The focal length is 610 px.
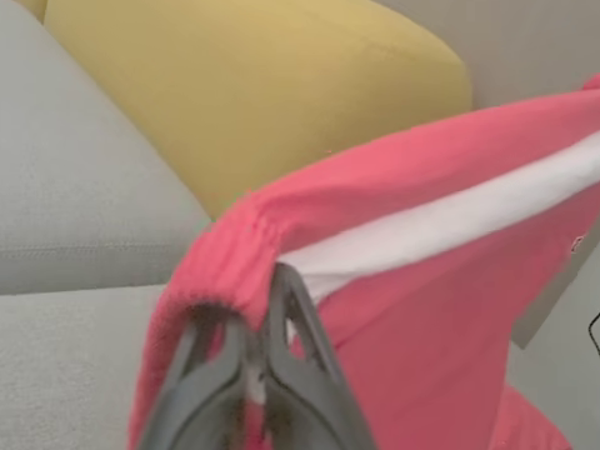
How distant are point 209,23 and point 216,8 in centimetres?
2.7

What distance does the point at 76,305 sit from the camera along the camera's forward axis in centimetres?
56.4

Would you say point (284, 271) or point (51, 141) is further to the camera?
point (51, 141)

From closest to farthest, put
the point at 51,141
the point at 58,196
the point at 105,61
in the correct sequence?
1. the point at 58,196
2. the point at 51,141
3. the point at 105,61

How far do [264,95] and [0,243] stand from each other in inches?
16.44

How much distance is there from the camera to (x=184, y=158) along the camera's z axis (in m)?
1.028

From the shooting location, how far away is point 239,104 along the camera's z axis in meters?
0.924

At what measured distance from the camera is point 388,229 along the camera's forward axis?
121 mm

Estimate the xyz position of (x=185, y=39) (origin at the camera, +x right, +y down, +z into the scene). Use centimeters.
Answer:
(-19.7, -31.9, 104.2)

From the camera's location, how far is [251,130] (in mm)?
900

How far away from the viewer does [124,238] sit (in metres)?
0.763

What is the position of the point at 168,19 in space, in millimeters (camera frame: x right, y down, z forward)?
(-237, -371, 1089)

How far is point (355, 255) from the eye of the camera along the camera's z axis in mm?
115

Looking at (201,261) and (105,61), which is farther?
(105,61)

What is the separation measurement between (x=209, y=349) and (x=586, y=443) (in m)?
0.740

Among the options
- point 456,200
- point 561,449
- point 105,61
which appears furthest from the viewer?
point 105,61

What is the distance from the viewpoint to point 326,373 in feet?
0.265

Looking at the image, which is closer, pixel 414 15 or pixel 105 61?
pixel 414 15

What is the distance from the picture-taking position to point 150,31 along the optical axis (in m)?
1.128

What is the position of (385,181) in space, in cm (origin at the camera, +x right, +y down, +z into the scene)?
(1.6, -0.8, 11.8)

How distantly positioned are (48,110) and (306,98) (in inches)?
16.53

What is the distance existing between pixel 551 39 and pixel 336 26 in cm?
32.1

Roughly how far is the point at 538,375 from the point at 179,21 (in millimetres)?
791
